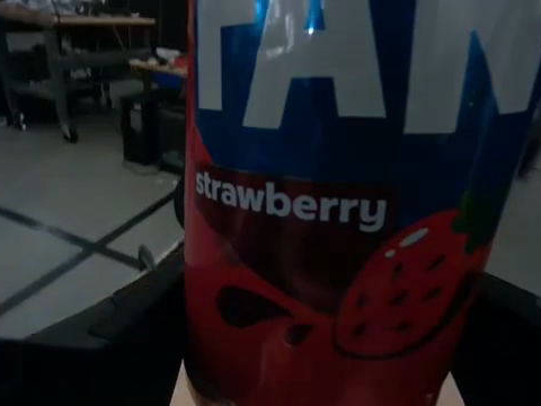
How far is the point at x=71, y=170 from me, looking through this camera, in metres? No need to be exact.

2.70 m

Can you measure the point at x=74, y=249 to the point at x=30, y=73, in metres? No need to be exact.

2.11 m

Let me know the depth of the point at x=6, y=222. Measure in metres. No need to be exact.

2.07 m

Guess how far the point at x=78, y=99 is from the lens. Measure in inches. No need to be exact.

139 in

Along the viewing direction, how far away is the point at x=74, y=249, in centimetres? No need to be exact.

194 cm

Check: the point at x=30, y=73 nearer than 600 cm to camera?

yes

